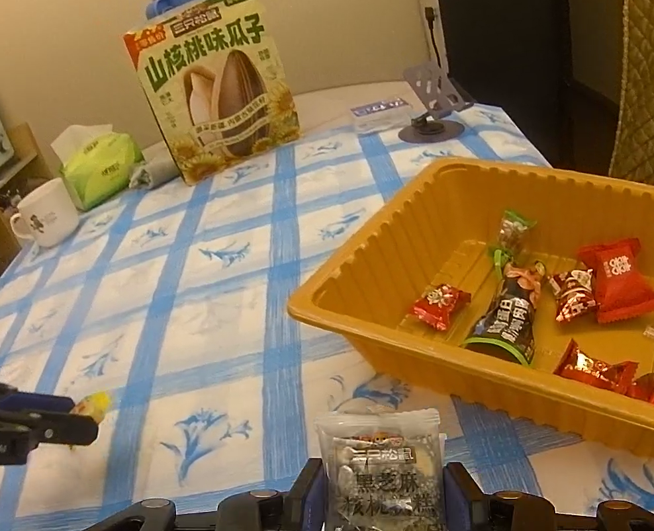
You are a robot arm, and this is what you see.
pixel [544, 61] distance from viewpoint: 954 mm.
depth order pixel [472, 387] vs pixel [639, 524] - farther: Pixel [472, 387].
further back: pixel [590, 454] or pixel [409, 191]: Pixel [409, 191].
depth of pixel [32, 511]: 280 mm.
